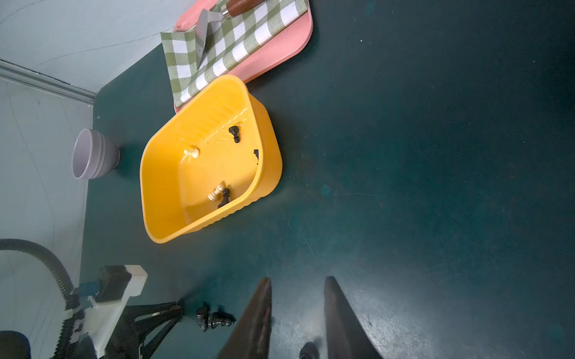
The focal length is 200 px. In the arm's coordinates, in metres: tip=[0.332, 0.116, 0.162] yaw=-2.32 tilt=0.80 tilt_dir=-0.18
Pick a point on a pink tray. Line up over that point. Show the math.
Pink tray: at (288, 42)
Where the gripper would land: (357, 248)
Offset right in the picture ≈ -0.083 m
Offset up in the picture ≈ 0.271 m
Picture right, in the arm's axes = (cos(yaw), sin(yaw)) = (cos(-2.32), sin(-2.32)) = (-0.681, -0.732)
Picture up, in the arm's axes = (-sin(yaw), cos(yaw)) = (0.732, -0.681)
Move = offset right * picture right + offset up * picture up = -0.083 * (-0.681, -0.732) + 0.271 * (0.732, -0.681) = (0.255, -0.124) m
Goal = tip + move = (0.332, 0.116) + (0.255, -0.124) = (0.587, -0.008) m
Length of the move = sqrt(0.255^2 + (-0.124)^2) = 0.284 m
Already lined up (within 0.02 m)? 0.284 >= 0.02, so no
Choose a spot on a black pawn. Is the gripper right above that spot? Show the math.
Black pawn: at (234, 130)
Where the gripper would land: (357, 248)
Offset right in the picture ≈ -0.180 m
Offset up in the picture ≈ 0.159 m
Picture right, in the arm's axes = (cos(yaw), sin(yaw)) = (cos(-2.32), sin(-2.32)) = (-0.681, -0.732)
Picture up, in the arm's axes = (-sin(yaw), cos(yaw)) = (0.732, -0.681)
Move = offset right * picture right + offset up * picture up = -0.180 * (-0.681, -0.732) + 0.159 * (0.732, -0.681) = (0.239, 0.023) m
Goal = tip + move = (0.332, 0.116) + (0.239, 0.023) = (0.571, 0.139) m
Length of the move = sqrt(0.239^2 + 0.023^2) = 0.240 m
Lined up (within 0.02 m)? 0.240 >= 0.02, so no
